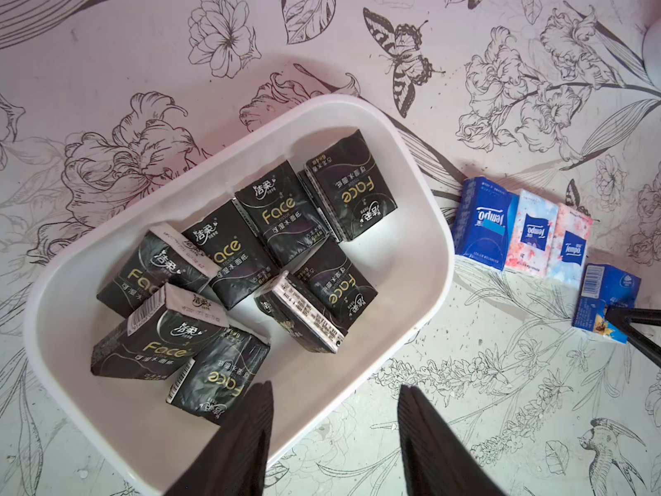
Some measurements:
The lateral move that lines the hand up with the black pocket tissues at <279, 214> is 4.3 centimetres to the left.
The along-axis distance from the fingertips to the black pocket tissues at <279, 214> works out to 13.2 centimetres.
